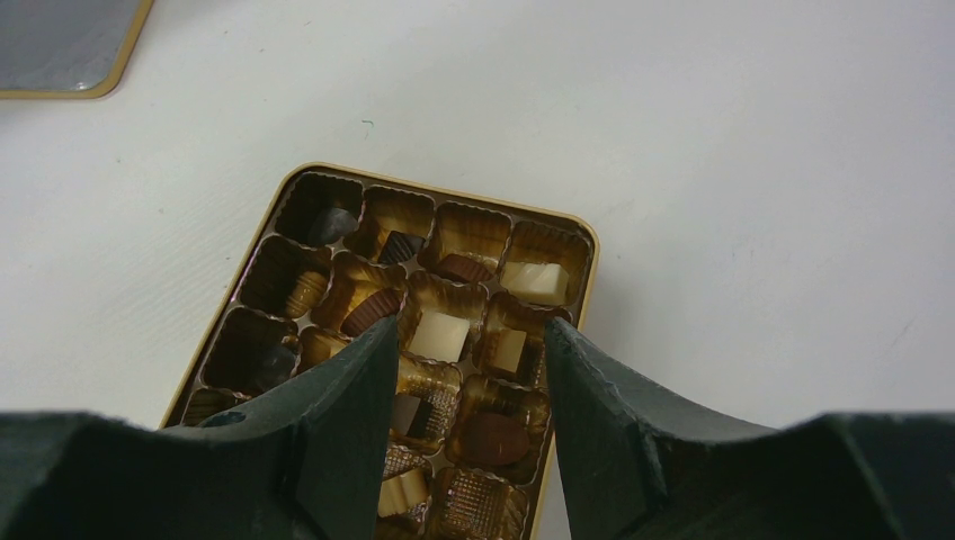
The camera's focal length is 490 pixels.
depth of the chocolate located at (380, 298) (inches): 10
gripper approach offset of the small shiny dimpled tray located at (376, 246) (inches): 4
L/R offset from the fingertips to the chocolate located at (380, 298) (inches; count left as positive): 2
